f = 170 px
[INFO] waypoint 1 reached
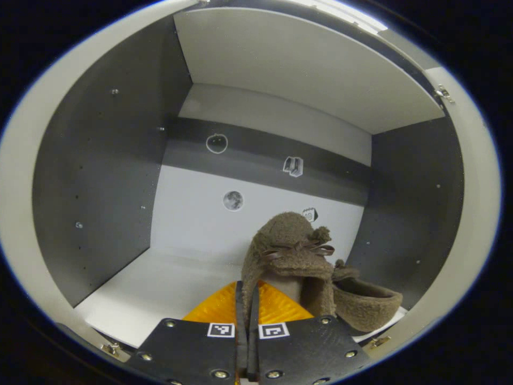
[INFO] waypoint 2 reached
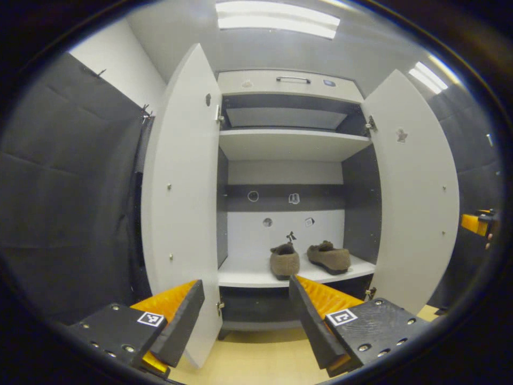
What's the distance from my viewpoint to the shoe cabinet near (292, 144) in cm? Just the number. 54.9
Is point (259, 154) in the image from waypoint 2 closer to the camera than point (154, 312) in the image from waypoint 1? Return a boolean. false
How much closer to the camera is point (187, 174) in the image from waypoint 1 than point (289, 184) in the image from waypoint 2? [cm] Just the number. 35.7
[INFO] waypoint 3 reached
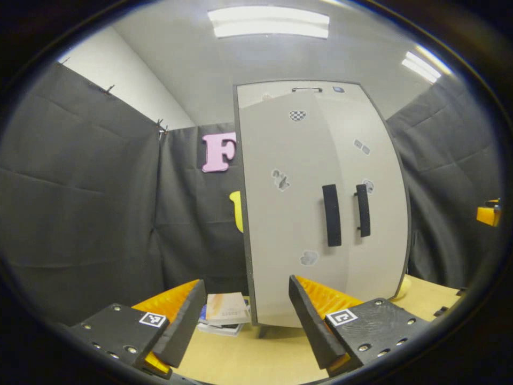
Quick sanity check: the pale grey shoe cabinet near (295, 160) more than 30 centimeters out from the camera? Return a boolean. true
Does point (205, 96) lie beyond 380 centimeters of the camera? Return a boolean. false
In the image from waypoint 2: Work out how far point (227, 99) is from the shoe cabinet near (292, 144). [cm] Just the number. 28.9
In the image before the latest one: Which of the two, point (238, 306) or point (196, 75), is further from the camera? point (238, 306)
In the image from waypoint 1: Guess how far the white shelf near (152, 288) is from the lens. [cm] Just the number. 17.8
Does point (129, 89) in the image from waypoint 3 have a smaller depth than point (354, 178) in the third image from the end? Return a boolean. false
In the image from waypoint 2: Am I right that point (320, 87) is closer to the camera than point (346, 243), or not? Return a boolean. true
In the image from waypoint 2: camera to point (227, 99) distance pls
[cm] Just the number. 50.4
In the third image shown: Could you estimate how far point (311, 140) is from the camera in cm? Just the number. 43.3
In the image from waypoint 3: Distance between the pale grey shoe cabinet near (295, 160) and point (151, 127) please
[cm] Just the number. 140.9
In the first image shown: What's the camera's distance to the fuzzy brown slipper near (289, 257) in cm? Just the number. 13.0
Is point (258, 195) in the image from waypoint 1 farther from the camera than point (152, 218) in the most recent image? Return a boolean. false
